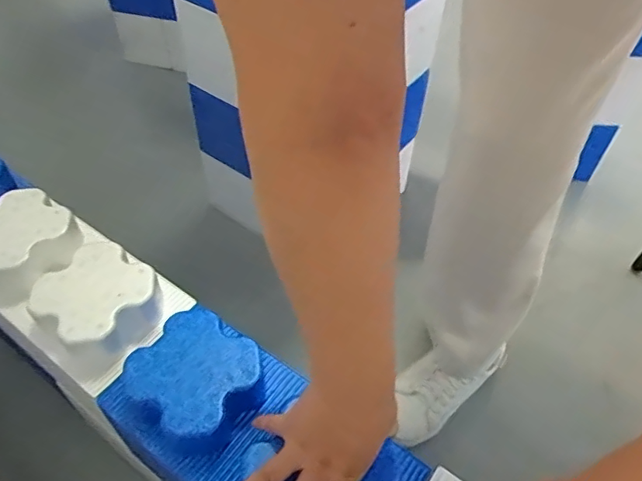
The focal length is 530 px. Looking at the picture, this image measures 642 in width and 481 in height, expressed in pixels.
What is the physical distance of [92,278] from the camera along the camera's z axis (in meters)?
0.553

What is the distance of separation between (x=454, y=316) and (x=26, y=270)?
0.566 meters

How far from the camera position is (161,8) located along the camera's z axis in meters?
1.463

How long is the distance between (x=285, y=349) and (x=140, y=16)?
1.032 meters

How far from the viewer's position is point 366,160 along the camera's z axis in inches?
10.66

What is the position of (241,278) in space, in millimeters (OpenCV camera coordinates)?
(-154, 72, 1001)

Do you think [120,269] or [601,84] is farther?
[120,269]

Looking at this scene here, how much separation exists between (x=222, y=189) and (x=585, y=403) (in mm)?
757

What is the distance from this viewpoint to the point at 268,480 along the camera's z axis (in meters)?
0.419

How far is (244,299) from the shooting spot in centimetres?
98.9

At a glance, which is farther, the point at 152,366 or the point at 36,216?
the point at 36,216

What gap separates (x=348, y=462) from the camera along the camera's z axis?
418 mm

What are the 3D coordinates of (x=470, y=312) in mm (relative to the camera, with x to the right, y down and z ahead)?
(210, 101, 760)

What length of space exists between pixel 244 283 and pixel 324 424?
61.0 centimetres

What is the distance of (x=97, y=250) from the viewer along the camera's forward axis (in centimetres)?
57.9

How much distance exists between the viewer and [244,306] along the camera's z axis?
980 mm

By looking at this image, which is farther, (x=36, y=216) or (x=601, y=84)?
(x=36, y=216)

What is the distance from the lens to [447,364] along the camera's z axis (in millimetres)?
790

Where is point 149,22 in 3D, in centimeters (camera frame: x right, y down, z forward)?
(-48.5, -61.6, 145.5)

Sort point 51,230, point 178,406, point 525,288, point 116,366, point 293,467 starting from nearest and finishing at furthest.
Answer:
point 293,467
point 178,406
point 116,366
point 51,230
point 525,288

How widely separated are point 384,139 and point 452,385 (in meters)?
0.599

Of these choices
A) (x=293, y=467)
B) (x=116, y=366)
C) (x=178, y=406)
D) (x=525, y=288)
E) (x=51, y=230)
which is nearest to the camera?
(x=293, y=467)

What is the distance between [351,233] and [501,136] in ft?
1.031
